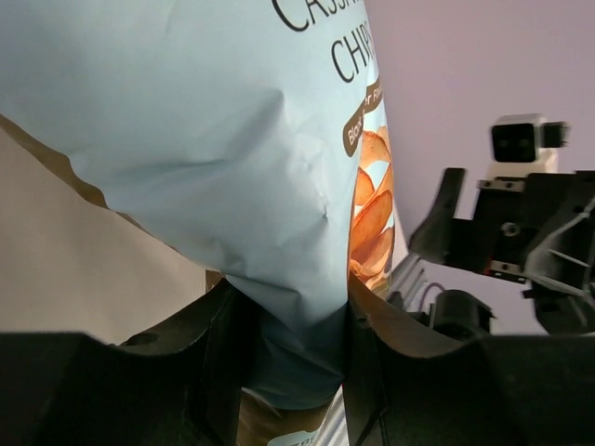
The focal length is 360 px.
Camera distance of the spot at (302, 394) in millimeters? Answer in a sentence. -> Along the camera's viewing axis, the spot at (302, 394) is 110 millimetres out.
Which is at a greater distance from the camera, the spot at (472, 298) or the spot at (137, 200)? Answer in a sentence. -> When the spot at (472, 298) and the spot at (137, 200) are compared by camera distance, the farther is the spot at (472, 298).
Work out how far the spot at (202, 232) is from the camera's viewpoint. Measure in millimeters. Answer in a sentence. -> Along the camera's viewing axis, the spot at (202, 232) is 85 millimetres out.
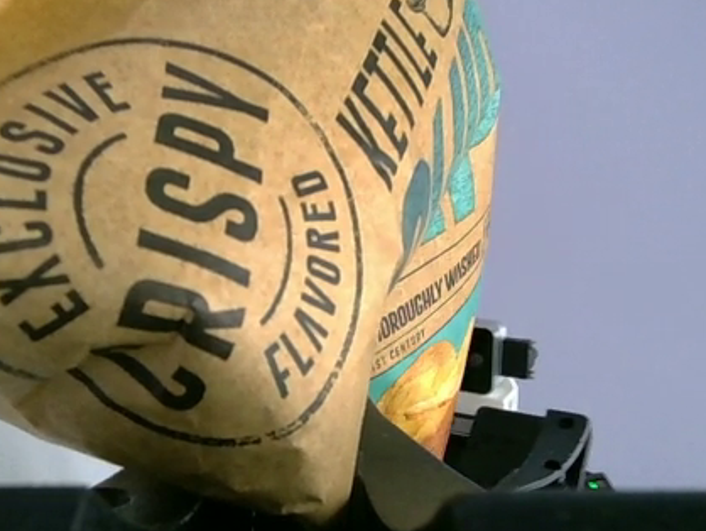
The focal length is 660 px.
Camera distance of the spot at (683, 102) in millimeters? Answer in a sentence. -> Along the camera's viewing axis, the spot at (683, 102) is 760 millimetres out.
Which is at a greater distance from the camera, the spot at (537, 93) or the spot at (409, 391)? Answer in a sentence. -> When the spot at (537, 93) and the spot at (409, 391) are compared by camera distance, the farther is the spot at (537, 93).
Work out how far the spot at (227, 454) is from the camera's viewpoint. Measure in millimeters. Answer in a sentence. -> Along the camera's viewing axis, the spot at (227, 454) is 72 millimetres out.
